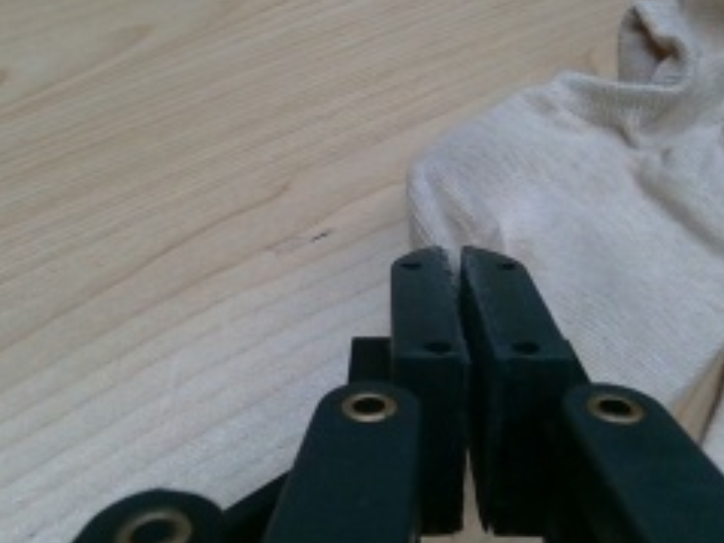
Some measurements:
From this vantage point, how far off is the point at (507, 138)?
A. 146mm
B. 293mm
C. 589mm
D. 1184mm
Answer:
A
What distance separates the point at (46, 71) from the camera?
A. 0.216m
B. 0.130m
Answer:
A
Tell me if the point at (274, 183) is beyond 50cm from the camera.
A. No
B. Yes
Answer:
A
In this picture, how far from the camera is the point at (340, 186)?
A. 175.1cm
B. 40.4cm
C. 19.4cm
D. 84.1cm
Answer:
C
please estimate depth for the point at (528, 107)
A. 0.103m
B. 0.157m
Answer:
B
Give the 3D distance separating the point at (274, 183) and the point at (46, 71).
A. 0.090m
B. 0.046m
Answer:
A
